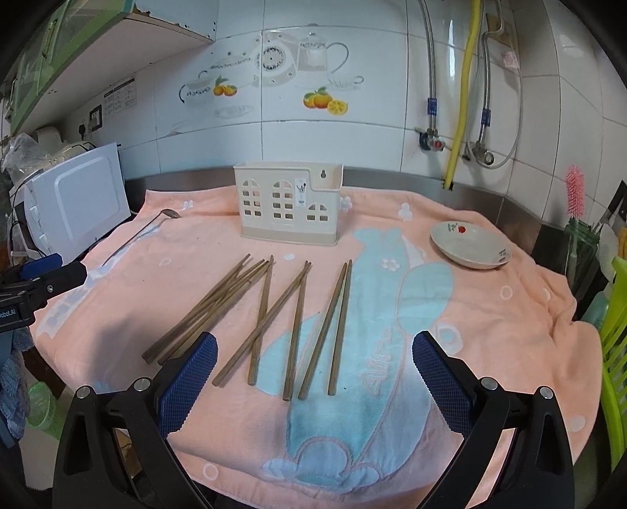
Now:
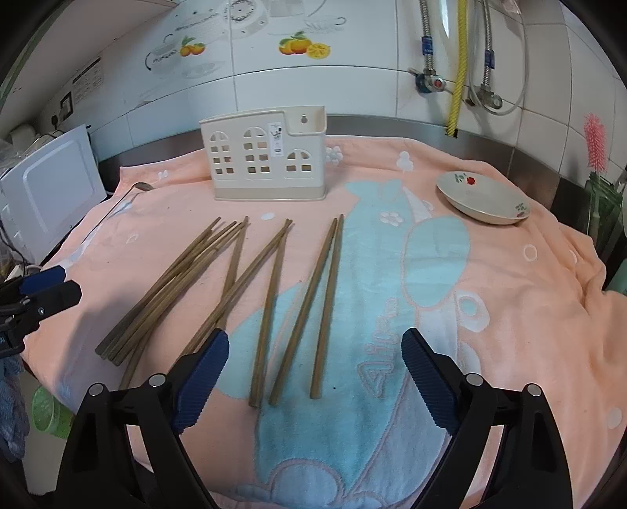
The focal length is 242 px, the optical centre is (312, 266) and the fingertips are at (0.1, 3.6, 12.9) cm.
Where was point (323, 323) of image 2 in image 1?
[336, 343]
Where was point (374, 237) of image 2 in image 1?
[376, 279]
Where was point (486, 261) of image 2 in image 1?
[466, 300]
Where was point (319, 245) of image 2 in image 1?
[333, 284]
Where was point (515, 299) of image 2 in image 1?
[486, 330]
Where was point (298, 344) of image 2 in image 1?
[318, 357]
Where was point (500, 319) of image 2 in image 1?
[471, 345]
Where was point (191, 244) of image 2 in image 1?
[226, 275]
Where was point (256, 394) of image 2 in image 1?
[288, 391]
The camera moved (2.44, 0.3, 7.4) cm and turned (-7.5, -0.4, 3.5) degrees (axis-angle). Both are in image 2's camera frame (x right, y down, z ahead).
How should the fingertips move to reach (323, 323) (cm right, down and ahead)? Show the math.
Match in image 1: (336, 343)
Lens distortion: too large to triangulate
Depth by eye: about 19.5 cm
Right of the camera = (x - centre x) * depth / focal length = (323 - 312) * 19.5 / 242 = 0.9 cm
Down from the camera = (y - centre y) * depth / focal length = (323 - 266) * 19.5 / 242 = 4.6 cm
From the fingertips = (right, down, depth) - fingertips = (0.9, 4.6, 19.5) - (0.1, 3.6, 12.9) = (0.8, 1.0, 6.6) cm
Between the fingers? no
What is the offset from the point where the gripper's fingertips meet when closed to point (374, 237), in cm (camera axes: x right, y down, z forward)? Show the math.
Match in image 1: (376, 279)
Lens distortion: small
Corrected for the turn = (376, 279) rotated by (7.5, 0.4, -3.5) degrees = (378, 243)
Disparity in y = 243 - 237 = 6 px, too small to triangulate
Depth by eye: about 28.5 cm
Right of the camera: about 7.5 cm
Down from the camera: about -3.6 cm
From the fingertips = (right, down, depth) - fingertips = (7.5, -3.6, 28.5) - (0.1, 3.6, 12.9) = (7.4, -7.2, 15.6) cm
Between the fingers? no
